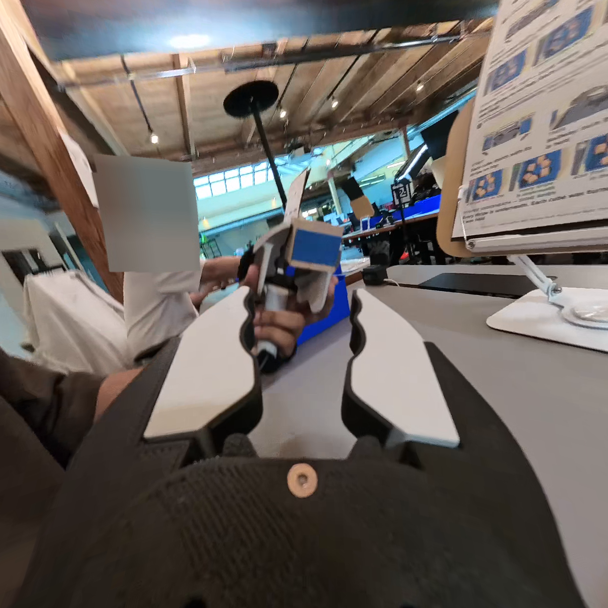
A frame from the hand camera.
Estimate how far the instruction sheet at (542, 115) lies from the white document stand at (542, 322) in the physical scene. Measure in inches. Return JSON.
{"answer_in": 10.2}
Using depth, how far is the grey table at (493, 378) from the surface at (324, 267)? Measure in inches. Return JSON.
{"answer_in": 10.0}
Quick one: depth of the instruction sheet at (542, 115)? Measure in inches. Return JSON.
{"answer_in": 11.5}
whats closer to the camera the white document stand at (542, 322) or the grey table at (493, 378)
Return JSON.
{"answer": "grey table"}
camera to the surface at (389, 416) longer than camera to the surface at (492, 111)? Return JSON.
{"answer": false}
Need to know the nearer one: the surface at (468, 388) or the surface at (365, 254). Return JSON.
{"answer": "surface at (468, 388)"}
